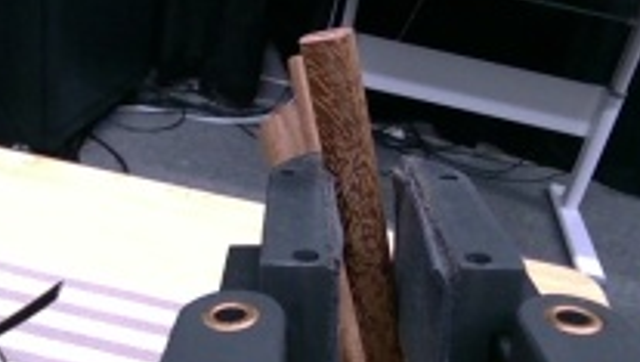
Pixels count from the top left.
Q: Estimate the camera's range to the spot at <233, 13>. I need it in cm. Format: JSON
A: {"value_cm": 207}
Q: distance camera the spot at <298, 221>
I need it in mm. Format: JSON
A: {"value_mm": 86}
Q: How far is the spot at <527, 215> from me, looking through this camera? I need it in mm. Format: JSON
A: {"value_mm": 1910}
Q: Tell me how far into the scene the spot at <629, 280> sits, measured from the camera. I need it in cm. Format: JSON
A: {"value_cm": 172}
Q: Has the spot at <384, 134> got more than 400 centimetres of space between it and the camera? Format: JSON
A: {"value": false}
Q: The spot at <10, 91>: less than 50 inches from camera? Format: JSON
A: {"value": false}
